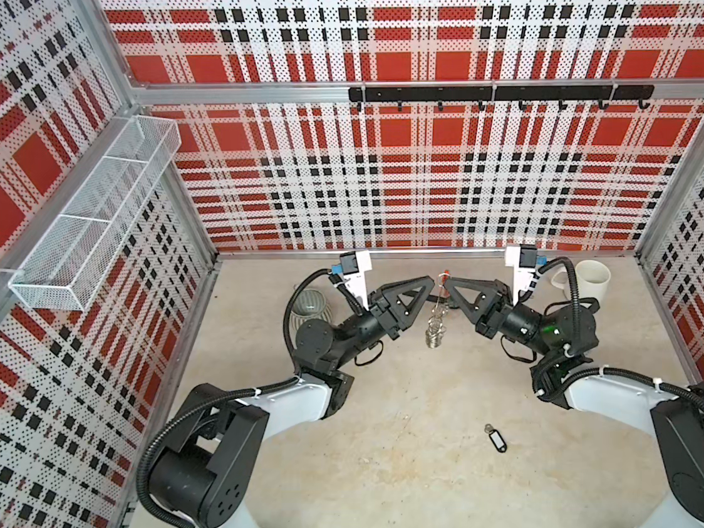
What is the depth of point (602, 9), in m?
0.82
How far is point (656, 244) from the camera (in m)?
1.22
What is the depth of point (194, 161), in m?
1.07
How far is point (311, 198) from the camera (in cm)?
116.7
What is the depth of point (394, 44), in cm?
87.3
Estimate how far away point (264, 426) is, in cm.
50.5
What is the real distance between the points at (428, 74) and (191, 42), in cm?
45.3
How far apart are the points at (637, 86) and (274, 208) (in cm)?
86.9
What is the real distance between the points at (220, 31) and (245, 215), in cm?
45.4
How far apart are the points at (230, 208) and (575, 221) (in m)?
0.91
